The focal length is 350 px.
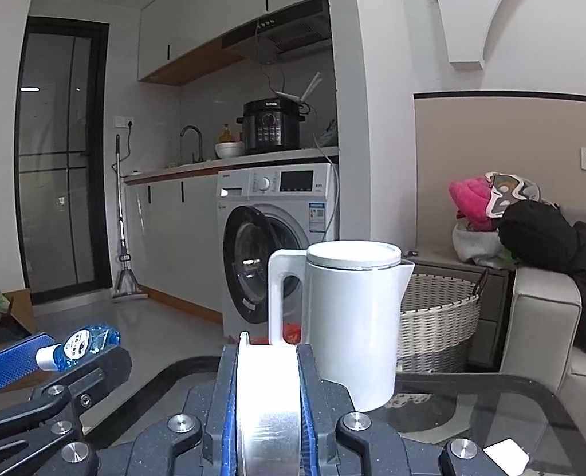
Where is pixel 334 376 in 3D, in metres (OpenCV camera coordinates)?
(0.060, 0.189, 0.454)

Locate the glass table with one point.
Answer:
(507,404)

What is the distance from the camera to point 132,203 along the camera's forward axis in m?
2.36

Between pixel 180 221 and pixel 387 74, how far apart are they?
1407 millimetres

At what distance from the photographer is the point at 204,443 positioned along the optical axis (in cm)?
7.1

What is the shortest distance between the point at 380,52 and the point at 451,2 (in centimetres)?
59.4

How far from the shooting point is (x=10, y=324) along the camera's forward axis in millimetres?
1079

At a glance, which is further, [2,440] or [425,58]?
[425,58]

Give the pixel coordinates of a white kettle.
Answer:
[353,318]

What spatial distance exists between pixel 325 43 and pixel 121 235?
1929 mm

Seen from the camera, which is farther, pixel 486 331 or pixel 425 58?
pixel 425 58

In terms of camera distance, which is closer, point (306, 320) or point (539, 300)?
point (306, 320)

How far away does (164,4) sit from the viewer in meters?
2.12

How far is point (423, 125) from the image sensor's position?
1559mm

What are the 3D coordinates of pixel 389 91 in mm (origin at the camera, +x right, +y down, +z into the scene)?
(397, -598, 1313)

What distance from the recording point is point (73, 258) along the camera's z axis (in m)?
2.16

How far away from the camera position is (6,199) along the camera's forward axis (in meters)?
1.27

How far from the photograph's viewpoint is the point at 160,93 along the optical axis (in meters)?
2.57

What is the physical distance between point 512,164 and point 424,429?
4.441ft
